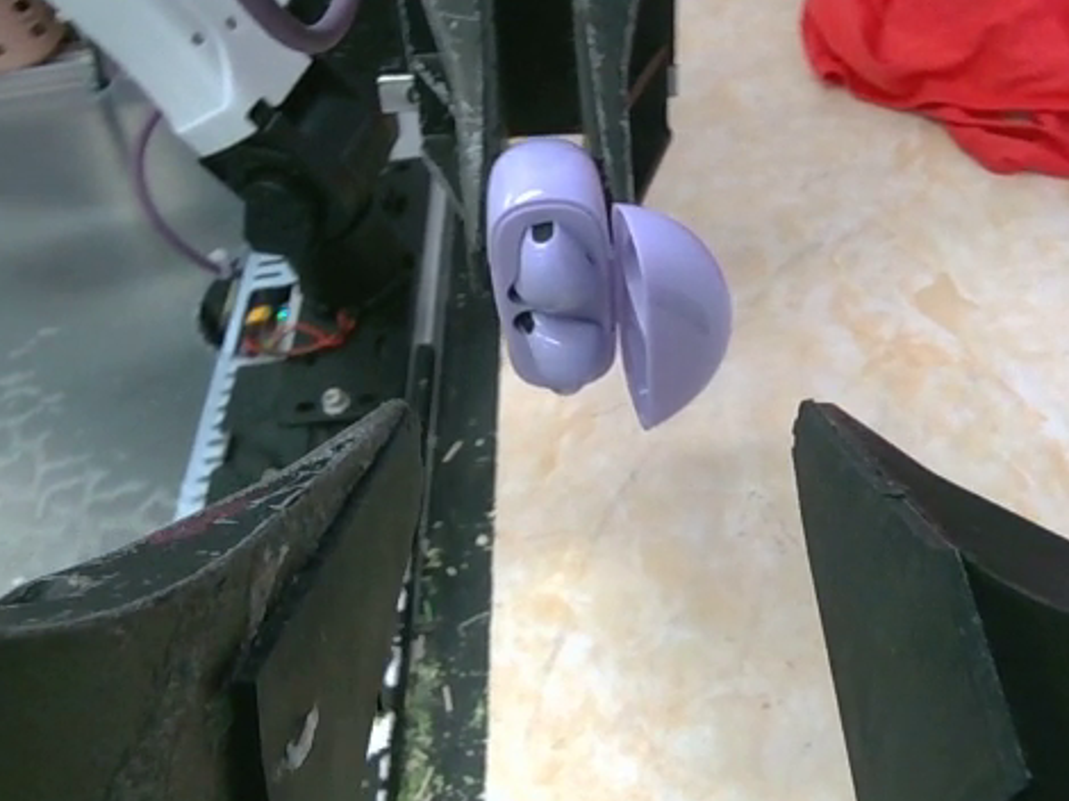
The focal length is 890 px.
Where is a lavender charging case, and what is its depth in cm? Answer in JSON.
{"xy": [587, 283], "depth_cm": 14.4}
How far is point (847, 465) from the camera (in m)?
0.116
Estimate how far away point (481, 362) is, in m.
0.500
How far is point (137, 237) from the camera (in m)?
0.593
